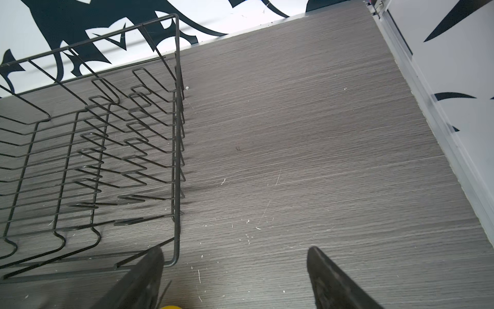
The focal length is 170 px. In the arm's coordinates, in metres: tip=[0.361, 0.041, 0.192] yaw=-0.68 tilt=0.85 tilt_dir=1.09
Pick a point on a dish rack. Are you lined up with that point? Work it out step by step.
Dish rack: at (115, 127)
Where the gripper would land, going straight down: (264, 237)
Offset right in the picture ~ -0.313 m
Offset up in the picture ~ 0.202 m
Picture right, in the arm's axes = (cos(yaw), sin(yaw)) = (cos(-0.68), sin(-0.68)) = (0.778, -0.629)
Picture up, in the arm's axes = (-sin(yaw), cos(yaw)) = (0.629, 0.778)
Move = offset right * picture right + offset up * picture up = -0.313 * (0.778, -0.629) + 0.202 * (0.629, 0.778) = (-0.116, 0.354) m
Goal = tip + move = (0.361, 0.041) + (-0.116, 0.354) = (0.245, 0.395) m
Distance to move = sqrt((-0.116)**2 + 0.354**2) = 0.373 m
Lined up (within 0.02 m)? 0.373 >= 0.02, so no
